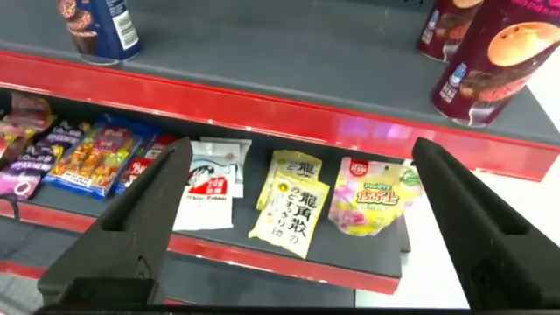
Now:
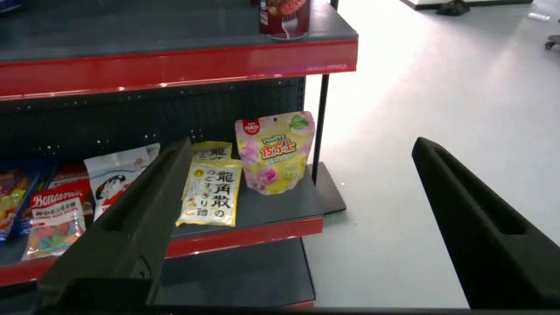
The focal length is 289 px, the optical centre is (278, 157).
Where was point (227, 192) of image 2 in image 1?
[306, 218]
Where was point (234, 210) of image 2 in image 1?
[308, 241]
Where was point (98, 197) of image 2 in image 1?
[186, 182]
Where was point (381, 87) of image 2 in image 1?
hidden
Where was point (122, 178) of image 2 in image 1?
[211, 170]
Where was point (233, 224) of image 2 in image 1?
[303, 255]
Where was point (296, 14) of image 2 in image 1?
[495, 103]
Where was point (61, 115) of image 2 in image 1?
hidden
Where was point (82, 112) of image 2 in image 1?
hidden
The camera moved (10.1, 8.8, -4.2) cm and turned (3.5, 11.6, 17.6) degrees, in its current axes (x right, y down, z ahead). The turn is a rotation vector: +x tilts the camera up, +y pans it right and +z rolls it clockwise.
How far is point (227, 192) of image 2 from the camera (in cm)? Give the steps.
In image 1: (306, 218)
Lens distortion: small
Without the rotation = (306, 218) rotated by (-3.5, -11.6, -17.6) degrees = (268, 234)
Disparity in y = 234 - 192 = 42 px
Pixels from centre = 234 - 157 = 77 px
Depth = (focal length * move down - pixels from centre * move ahead) / disparity = (289 * 8.8 - 77 * (-4.2)) / 42 = (2543.2 - (-323.4)) / 42 = 2866.6 / 42 = 68.3 cm
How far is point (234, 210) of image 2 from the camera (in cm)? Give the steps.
In image 1: (308, 241)
Lens distortion: small
Without the rotation = (308, 241) rotated by (-3.5, -11.6, -17.6) degrees = (277, 255)
Disparity in y = 255 - 210 = 45 px
Pixels from centre = 255 - 157 = 98 px
Depth = (focal length * move down - pixels from centre * move ahead) / disparity = (289 * 8.8 - 98 * (-4.2)) / 45 = (2543.2 - (-411.6)) / 45 = 2954.8 / 45 = 65.7 cm
